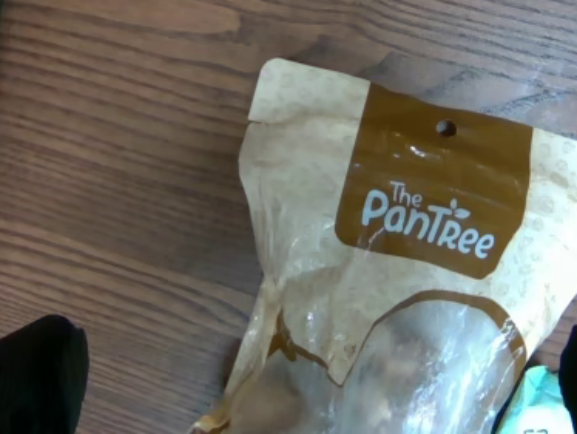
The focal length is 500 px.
From the hand's current position, the brown PanTree pouch located at (434, 212) is to the right.
Along the gripper's pointing direction, the brown PanTree pouch located at (434, 212) lies ahead of the fingertips by 8.6 cm.
